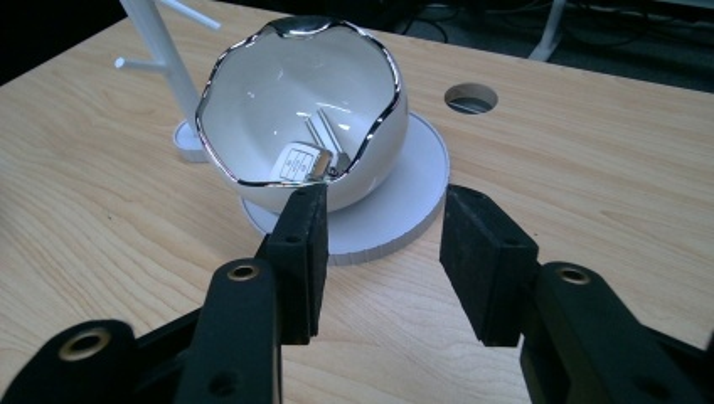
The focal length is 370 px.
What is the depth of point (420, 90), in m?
0.368
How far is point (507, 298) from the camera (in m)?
0.076
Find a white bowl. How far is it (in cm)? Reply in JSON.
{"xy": [303, 111], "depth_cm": 28.8}
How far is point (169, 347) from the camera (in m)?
0.065
